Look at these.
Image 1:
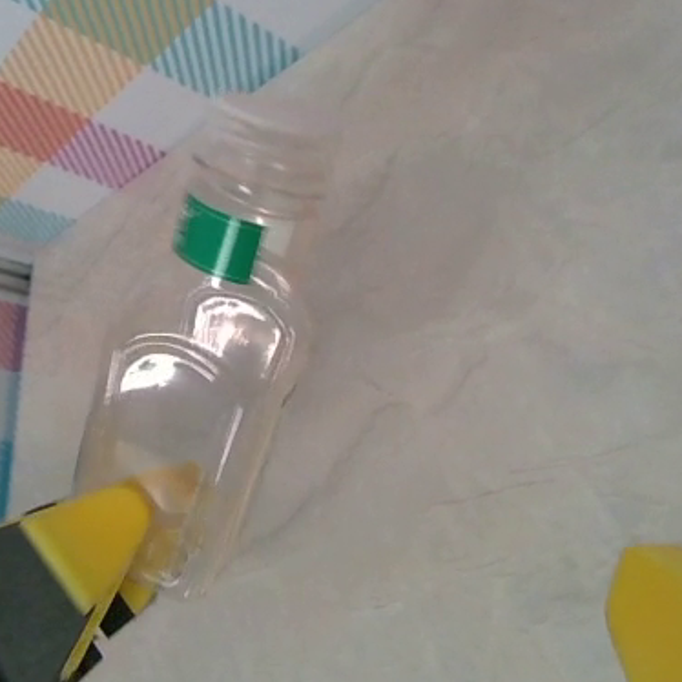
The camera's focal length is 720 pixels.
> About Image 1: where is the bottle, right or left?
Left
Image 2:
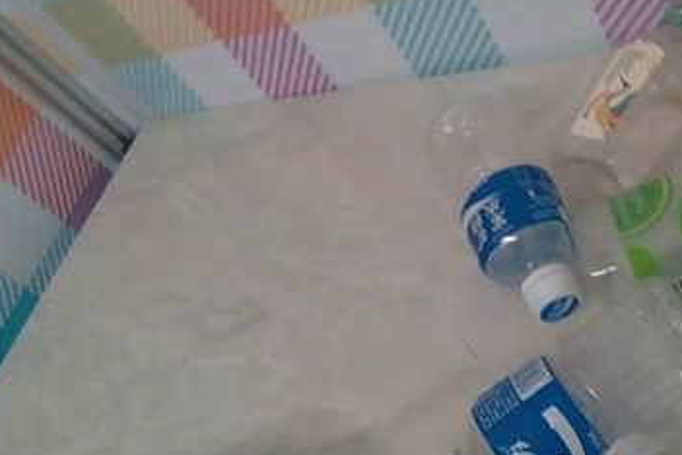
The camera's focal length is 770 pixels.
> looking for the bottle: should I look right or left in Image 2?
Right
